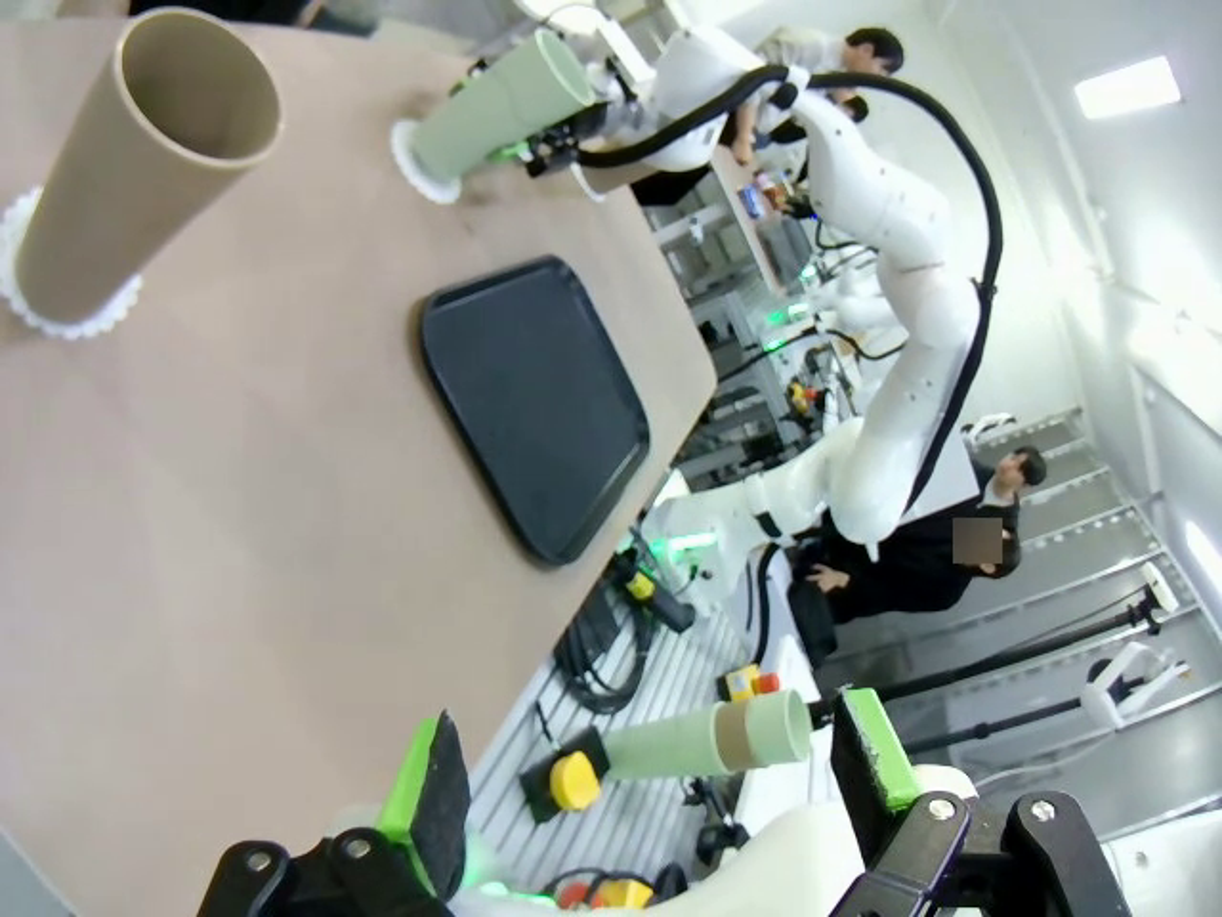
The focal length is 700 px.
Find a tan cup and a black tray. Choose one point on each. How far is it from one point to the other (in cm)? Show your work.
Tan cup: pixel (180, 113), depth ≈ 25.5 cm
Black tray: pixel (524, 363), depth ≈ 66.8 cm
Difference in the image plane ≈ 13.8 cm
Depth difference = 66.8 − 25.5 = 41.3 cm
Distance = √(difference in the image plane² + depth difference²) = √(13.8² + 41.3²) = 43.5 cm
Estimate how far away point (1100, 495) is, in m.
3.941
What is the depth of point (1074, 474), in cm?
427.6
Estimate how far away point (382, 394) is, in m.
0.489
